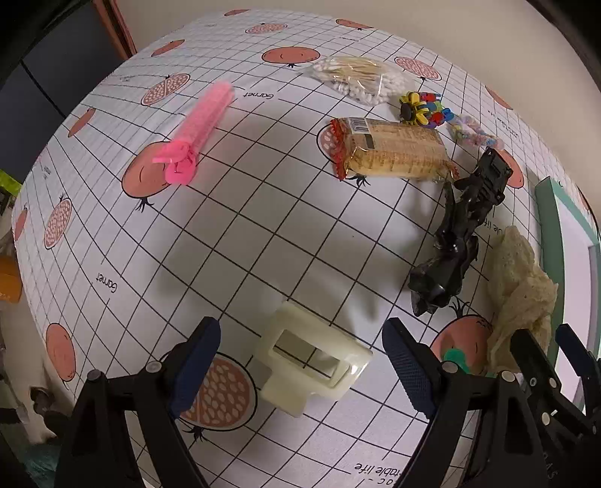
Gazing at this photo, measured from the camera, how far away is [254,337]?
0.131m

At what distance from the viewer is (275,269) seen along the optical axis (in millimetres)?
141

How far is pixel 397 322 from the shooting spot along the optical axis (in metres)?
0.101

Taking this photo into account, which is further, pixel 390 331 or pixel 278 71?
pixel 278 71

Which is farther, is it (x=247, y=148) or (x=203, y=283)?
(x=247, y=148)

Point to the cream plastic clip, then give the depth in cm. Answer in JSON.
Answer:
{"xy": [312, 360], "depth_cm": 12.8}

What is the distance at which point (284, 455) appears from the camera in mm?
111

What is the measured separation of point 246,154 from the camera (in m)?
0.163

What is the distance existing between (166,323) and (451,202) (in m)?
0.201

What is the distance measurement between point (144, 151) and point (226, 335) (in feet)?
0.616

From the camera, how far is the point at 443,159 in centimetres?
13.9

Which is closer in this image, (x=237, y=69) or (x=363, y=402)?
(x=363, y=402)

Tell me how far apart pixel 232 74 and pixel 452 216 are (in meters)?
0.266

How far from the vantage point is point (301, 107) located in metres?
0.177

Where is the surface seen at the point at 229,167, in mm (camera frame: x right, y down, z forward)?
(-53, -69, 160)

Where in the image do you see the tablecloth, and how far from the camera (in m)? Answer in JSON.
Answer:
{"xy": [263, 210], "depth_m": 0.151}

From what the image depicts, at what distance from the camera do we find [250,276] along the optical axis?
5.52 inches

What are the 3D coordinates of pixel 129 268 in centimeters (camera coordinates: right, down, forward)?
(-13.0, 0.8, 14.1)

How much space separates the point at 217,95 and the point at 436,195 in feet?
0.663
